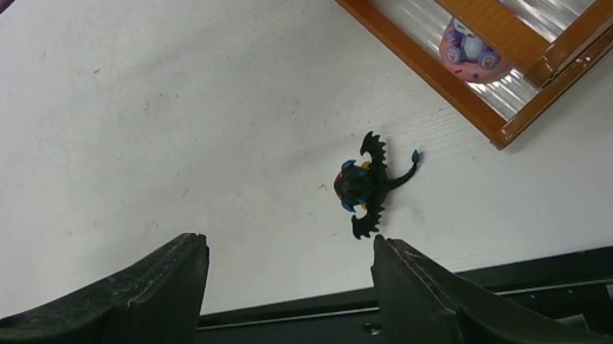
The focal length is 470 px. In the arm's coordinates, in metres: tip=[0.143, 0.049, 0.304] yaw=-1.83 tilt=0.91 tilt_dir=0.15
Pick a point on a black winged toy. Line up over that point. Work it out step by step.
Black winged toy: pixel (363, 186)
Where the gripper would land: (438, 142)
Offset right in the image: about -0.058 m
Offset up in the image: about -0.039 m
Image right, in the arm's axes = (cos(yaw), sin(yaw)) = (cos(-1.83), sin(-1.83)) = (-0.256, -0.967)
Image up, in the arm's axes = (-sin(yaw), cos(yaw)) = (0.967, -0.256)
Move = offset right * image right + offset up * image up = -0.058 * (-0.256, -0.967) + (-0.039) * (0.967, -0.256) = (-0.023, 0.066) m
Target = tip + move = (0.143, 0.049) + (-0.023, 0.066) = (0.120, 0.115) m
Distance to move = sqrt((-0.023)^2 + 0.066^2) = 0.070 m
Lined up before the move (within 0.02 m)? 0.070 >= 0.02, so no
